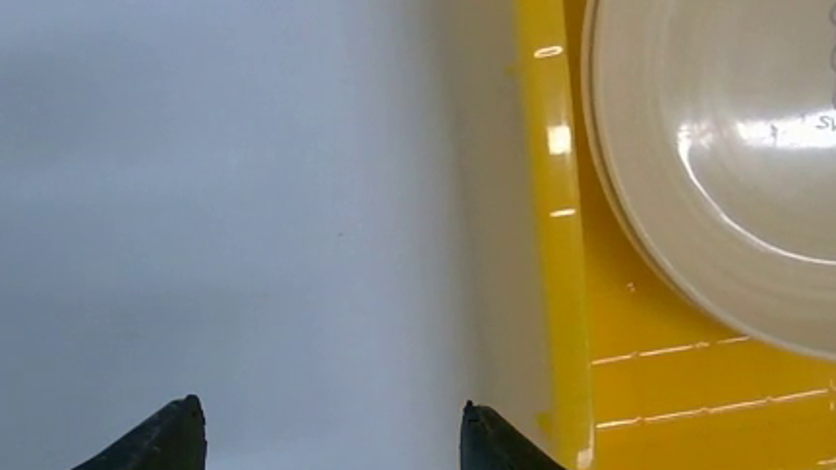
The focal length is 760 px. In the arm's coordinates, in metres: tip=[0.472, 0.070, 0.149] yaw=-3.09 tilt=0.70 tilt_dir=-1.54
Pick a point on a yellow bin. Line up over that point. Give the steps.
Yellow bin: pixel (761, 449)
Where the gripper would land: (347, 313)
Gap right in the picture: about 0.163 m
Gap up in the picture: about -0.058 m
Picture right, in the arm's axes = (cos(yaw), sin(yaw)) = (cos(-3.09), sin(-3.09)) = (-0.999, -0.052)
Picture up, in the arm's axes = (-sin(yaw), cos(yaw)) = (0.052, -0.999)
Move = gap right * picture right + gap up * picture up = 0.163 * (-0.999, -0.052) + (-0.058) * (0.052, -0.999) = (-0.166, 0.049) m
New position = tip + move = (0.472, 0.070) + (-0.166, 0.049) = (0.306, 0.119) m
Length of the move = sqrt((-0.166)^2 + 0.049^2) = 0.173 m
Lined up to begin with (within 0.02 m)? 0.173 >= 0.02, so no
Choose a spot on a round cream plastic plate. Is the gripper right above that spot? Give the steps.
Round cream plastic plate: pixel (782, 58)
Where the gripper would land: (347, 313)
Gap right in the picture: about 0.146 m
Gap up in the picture: about 0.086 m
Picture right, in the arm's axes = (cos(yaw), sin(yaw)) = (cos(-3.09), sin(-3.09)) = (-0.999, -0.052)
Picture up, in the arm's axes = (-sin(yaw), cos(yaw)) = (0.052, -0.999)
Move = gap right * picture right + gap up * picture up = 0.146 * (-0.999, -0.052) + 0.086 * (0.052, -0.999) = (-0.141, -0.094) m
New position = tip + move = (0.472, 0.070) + (-0.141, -0.094) = (0.331, -0.024) m
Length of the move = sqrt((-0.141)^2 + (-0.094)^2) = 0.169 m
Lined up (within 0.02 m)? 0.169 >= 0.02, so no
